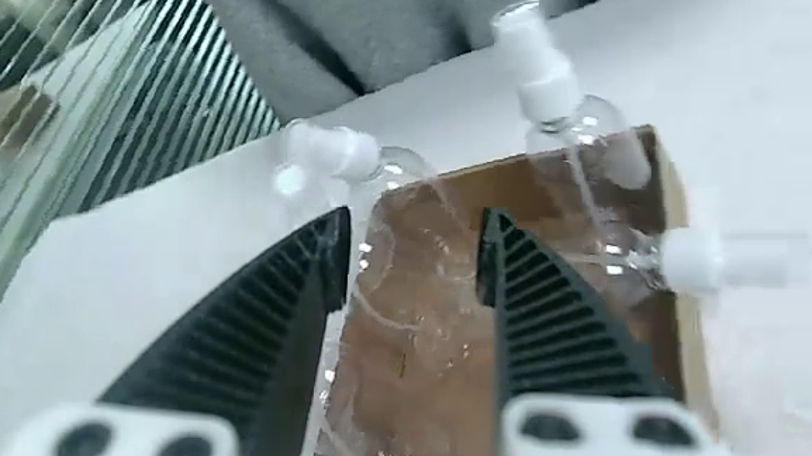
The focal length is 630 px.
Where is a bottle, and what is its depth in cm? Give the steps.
Location: (604, 163)
Edge pixels: (526, 147), (600, 98)
Size in pixels = sqrt((600 - 526)**2 + (147 - 98)**2) = 89 px
Real size ~ 3.7 cm
Distance from the camera = focal length * real size / size in pixels = 630 * 3.7 / 89 = 26.2 cm
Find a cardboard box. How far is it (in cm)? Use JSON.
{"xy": [401, 393], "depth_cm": 33.0}
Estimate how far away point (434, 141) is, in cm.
45.9
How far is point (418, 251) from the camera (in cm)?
33.2
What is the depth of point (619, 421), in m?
0.07
